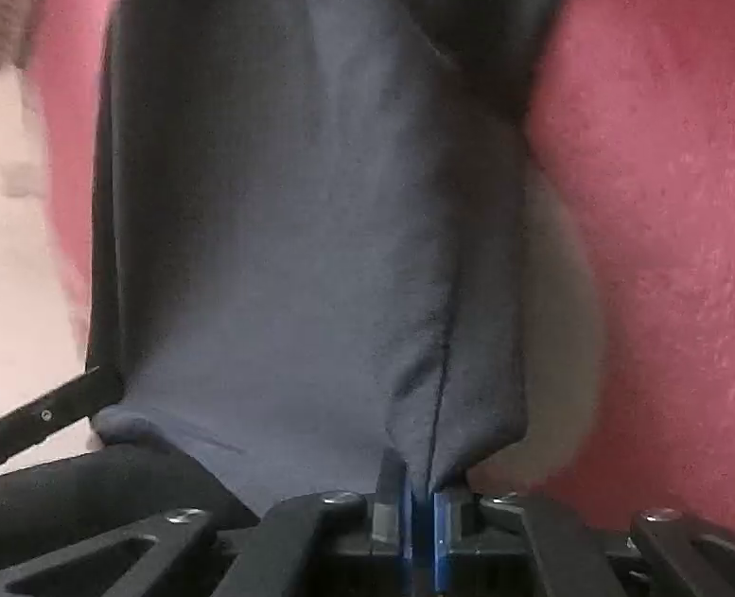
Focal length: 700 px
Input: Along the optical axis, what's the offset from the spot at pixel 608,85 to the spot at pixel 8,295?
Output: 37.1 inches
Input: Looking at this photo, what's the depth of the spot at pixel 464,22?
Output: 5.4 inches
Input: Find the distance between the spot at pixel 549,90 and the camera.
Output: 5.9 inches
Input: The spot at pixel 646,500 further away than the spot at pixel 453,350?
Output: yes
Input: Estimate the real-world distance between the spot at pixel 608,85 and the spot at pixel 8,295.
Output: 45.2 inches
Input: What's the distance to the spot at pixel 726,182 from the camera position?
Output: 4.8 inches
